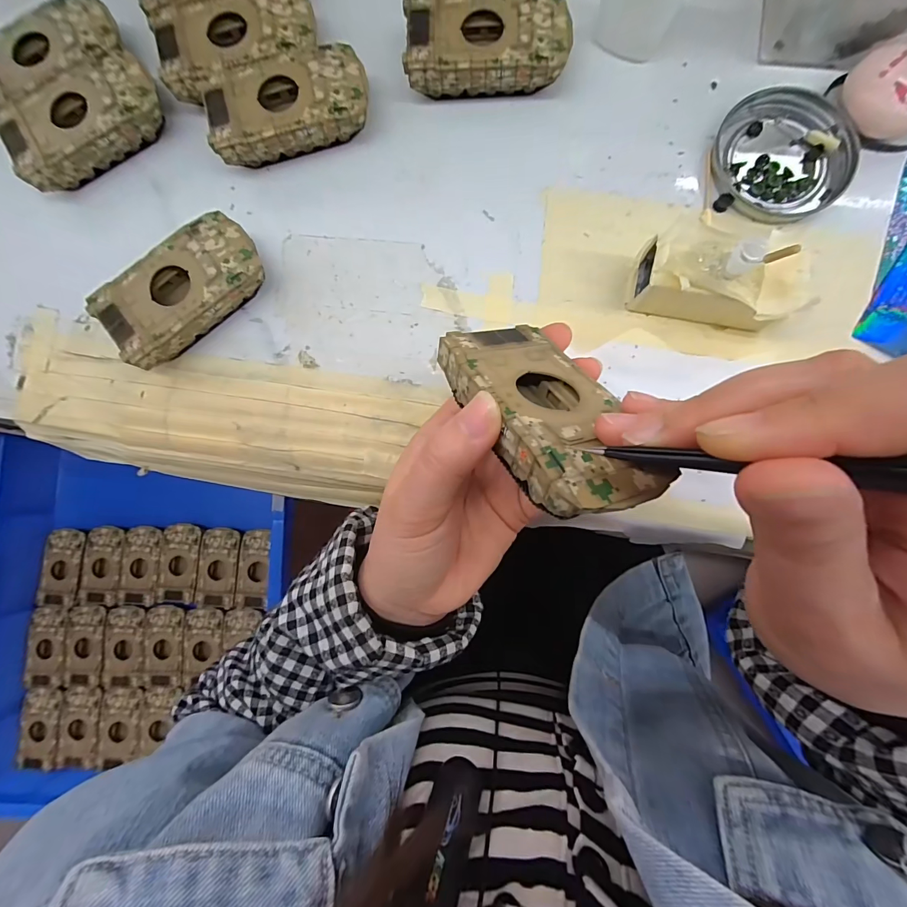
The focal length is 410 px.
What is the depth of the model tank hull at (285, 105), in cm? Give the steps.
Edges: (209, 127), (368, 83)
Real size: about 10.2 cm
Size in pixels = sqrt((368 - 209)^2 + (127 - 83)^2) = 165 px
Distance = focal length * real size / size in pixels = 410 * 10.2 / 165 = 25.3 cm
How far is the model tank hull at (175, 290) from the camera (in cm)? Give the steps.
Edges: (113, 342), (252, 239)
Real size: about 10.5 cm
Size in pixels = sqrt((252 - 113)^2 + (342 - 239)^2) = 173 px
Distance = focal length * real size / size in pixels = 410 * 10.5 / 173 = 24.9 cm
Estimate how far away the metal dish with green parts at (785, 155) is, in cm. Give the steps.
Edges: (710, 155), (859, 155)
Real size: about 9.0 cm
Size in pixels = 859 - 710 = 149 px
Distance = focal length * real size / size in pixels = 410 * 9.0 / 149 = 24.8 cm
